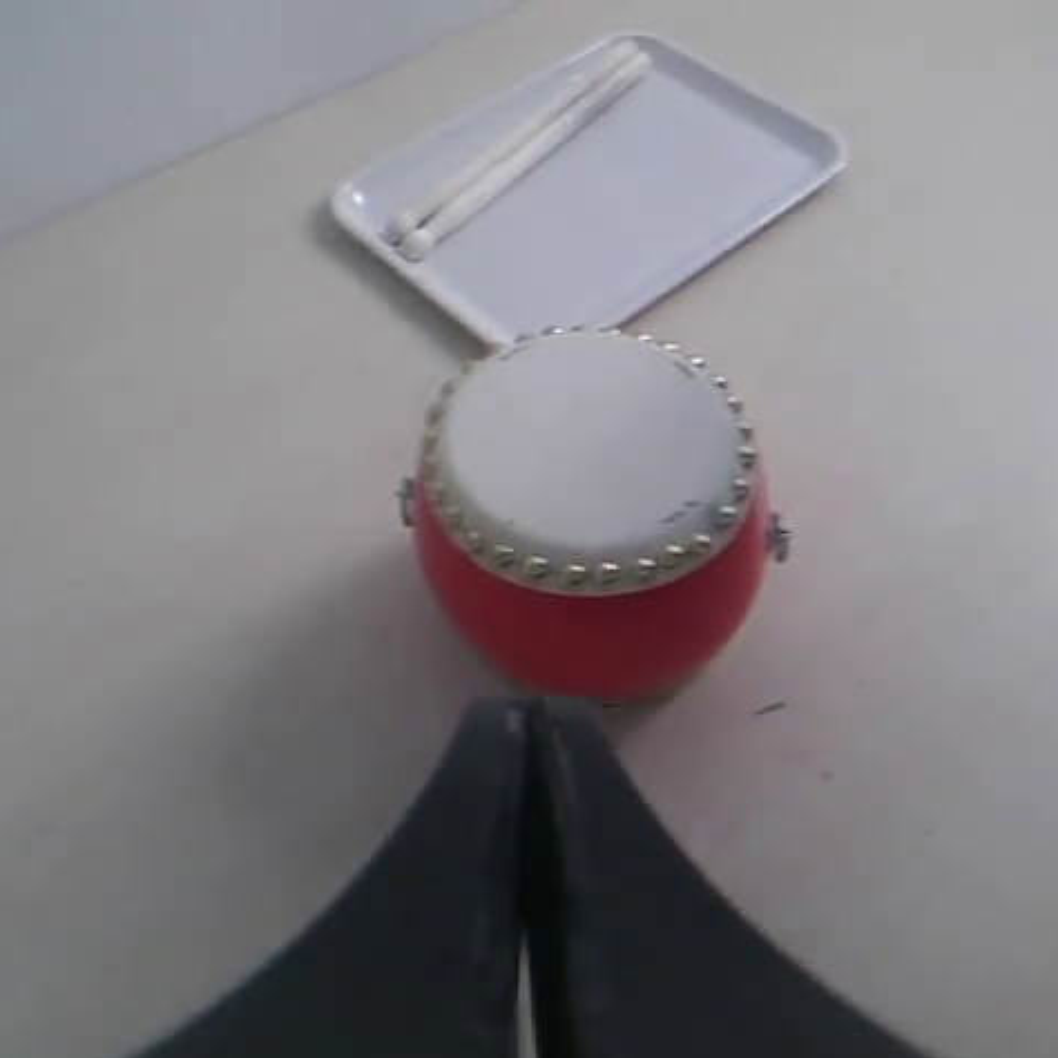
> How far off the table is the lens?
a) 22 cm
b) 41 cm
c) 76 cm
b
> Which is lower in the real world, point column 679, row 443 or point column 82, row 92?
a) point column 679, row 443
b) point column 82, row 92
b
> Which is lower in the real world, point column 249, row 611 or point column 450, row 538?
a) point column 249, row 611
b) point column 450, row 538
a
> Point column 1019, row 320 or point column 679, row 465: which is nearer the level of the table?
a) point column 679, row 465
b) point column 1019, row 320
b
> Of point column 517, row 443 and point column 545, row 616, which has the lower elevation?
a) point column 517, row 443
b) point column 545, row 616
b
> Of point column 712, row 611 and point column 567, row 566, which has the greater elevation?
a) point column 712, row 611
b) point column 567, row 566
b
